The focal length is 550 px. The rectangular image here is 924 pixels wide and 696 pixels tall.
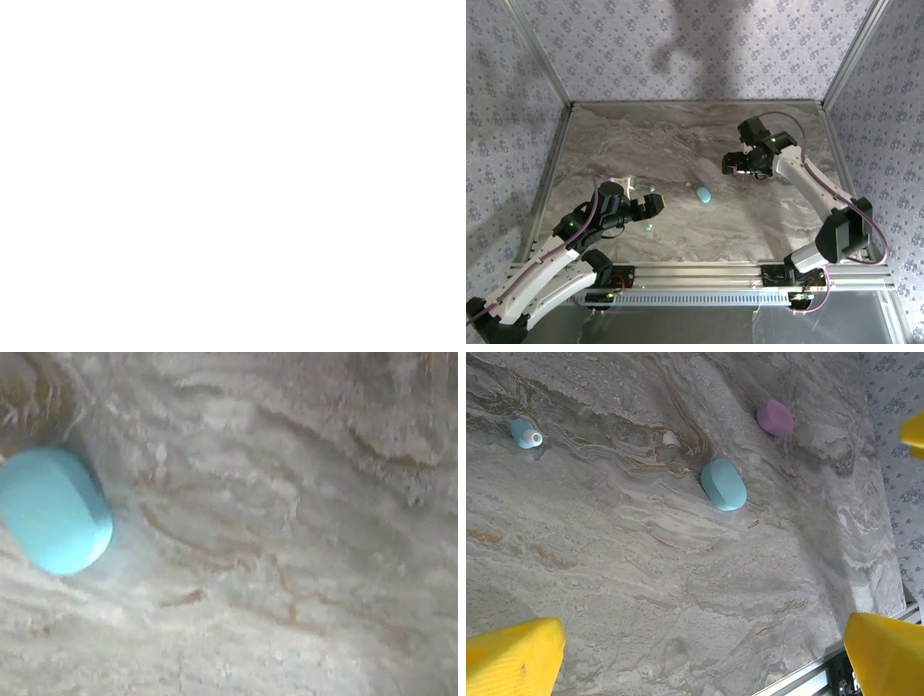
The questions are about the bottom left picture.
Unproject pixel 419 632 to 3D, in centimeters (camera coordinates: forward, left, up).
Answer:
(25.1, -8.6, -4.8)

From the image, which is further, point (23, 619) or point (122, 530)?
point (23, 619)

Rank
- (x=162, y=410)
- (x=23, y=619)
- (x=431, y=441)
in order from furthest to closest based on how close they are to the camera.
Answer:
(x=23, y=619)
(x=162, y=410)
(x=431, y=441)

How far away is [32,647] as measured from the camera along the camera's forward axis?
0.300 meters

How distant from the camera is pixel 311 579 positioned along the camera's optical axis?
25.6 centimetres

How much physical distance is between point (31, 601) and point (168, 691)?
0.275 feet

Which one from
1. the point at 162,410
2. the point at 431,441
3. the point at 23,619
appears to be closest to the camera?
the point at 431,441

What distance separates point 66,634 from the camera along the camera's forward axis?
293 millimetres

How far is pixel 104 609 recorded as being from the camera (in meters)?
0.285

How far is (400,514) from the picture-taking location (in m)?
0.240

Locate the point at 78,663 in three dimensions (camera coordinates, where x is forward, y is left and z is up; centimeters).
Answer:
(29.6, 7.7, -7.1)

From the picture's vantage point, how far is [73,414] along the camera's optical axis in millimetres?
263

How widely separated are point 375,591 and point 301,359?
109 mm

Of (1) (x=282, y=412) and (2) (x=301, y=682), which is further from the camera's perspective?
(2) (x=301, y=682)

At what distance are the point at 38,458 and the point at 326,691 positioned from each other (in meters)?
0.171

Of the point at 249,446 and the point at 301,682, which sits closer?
the point at 249,446

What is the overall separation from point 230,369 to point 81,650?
0.532 ft

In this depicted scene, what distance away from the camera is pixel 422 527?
23.9 centimetres

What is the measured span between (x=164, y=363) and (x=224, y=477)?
59mm

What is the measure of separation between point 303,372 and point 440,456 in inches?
2.72

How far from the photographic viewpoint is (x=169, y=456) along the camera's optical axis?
0.844 ft

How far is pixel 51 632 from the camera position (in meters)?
0.295

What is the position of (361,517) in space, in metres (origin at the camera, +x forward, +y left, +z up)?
(0.244, -0.059, 0.003)
